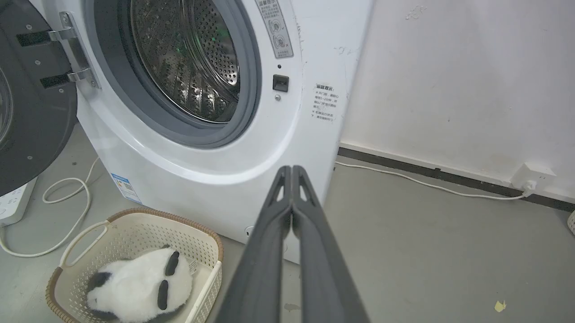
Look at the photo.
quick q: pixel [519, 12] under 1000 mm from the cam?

yes

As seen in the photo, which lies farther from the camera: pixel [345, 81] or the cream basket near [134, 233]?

the cream basket near [134, 233]

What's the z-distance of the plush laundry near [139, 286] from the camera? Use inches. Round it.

16 in

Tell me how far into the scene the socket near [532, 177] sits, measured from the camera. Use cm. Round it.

73 cm

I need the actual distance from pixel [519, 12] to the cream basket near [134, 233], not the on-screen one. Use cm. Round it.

114 cm

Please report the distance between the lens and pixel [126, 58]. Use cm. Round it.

44 cm

